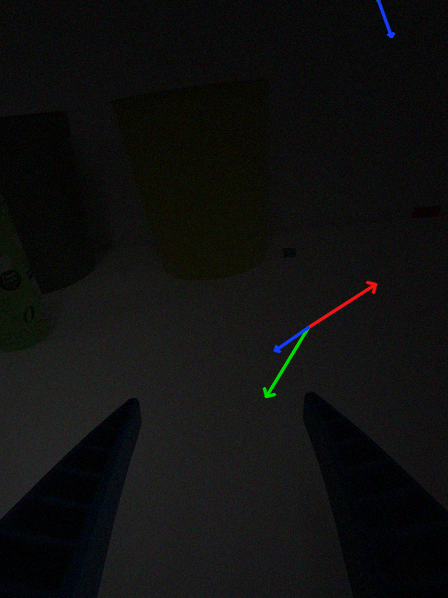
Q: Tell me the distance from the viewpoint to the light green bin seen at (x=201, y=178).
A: About 42.4 centimetres.
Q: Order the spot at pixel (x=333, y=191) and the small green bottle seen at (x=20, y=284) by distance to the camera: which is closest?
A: The small green bottle seen at (x=20, y=284) is closer to the camera.
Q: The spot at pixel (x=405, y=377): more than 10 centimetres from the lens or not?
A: Yes
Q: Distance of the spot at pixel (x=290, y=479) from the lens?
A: Somewhere near 22.3 centimetres.
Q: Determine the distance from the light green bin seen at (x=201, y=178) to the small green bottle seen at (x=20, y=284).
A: About 22.7 centimetres, straight-line.
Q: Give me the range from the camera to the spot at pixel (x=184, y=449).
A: Its depth is about 25.3 centimetres.
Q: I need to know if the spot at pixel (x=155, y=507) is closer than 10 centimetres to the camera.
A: No
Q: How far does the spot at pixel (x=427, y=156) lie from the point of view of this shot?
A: About 56.9 centimetres.
